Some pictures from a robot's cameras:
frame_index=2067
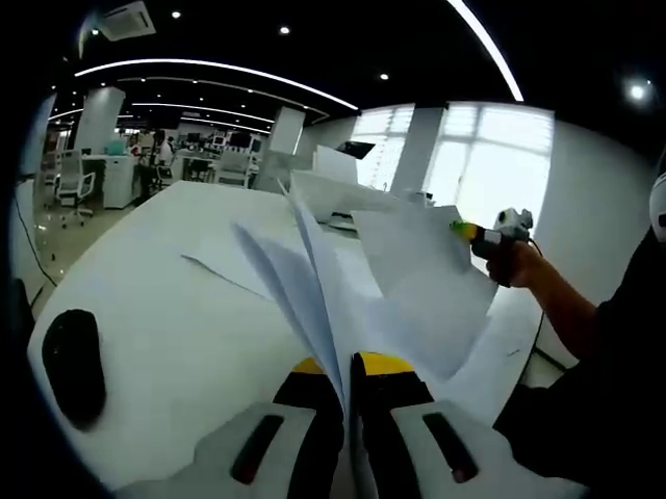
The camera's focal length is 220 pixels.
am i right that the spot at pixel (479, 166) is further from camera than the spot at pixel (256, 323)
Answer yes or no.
yes
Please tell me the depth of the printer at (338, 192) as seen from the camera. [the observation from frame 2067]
approx. 0.63 metres
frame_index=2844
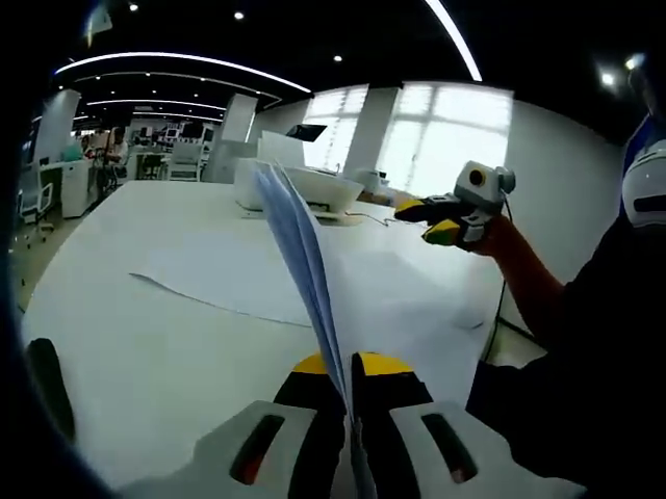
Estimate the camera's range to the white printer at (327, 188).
approx. 0.72 metres
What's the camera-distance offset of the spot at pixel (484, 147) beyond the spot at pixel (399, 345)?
approx. 1.78 metres
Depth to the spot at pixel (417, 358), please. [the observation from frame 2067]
approx. 0.20 metres
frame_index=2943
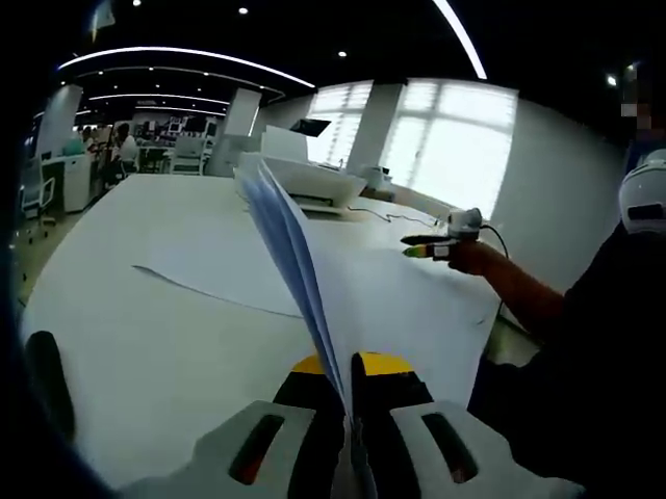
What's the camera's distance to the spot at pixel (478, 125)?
approx. 2.01 metres
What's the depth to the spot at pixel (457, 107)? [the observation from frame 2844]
approx. 2.15 metres
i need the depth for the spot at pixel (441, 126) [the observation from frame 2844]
approx. 2.35 metres
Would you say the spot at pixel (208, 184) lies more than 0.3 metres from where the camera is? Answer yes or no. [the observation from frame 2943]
yes
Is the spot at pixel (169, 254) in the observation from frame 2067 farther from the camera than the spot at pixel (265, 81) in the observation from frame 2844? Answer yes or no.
no
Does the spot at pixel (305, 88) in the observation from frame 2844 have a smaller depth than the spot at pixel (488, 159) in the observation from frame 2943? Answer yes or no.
no
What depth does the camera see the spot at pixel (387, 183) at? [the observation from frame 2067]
approx. 3.62 metres
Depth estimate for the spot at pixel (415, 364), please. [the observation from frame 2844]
approx. 0.21 metres
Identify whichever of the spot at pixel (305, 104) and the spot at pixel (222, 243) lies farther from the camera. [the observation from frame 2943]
the spot at pixel (305, 104)
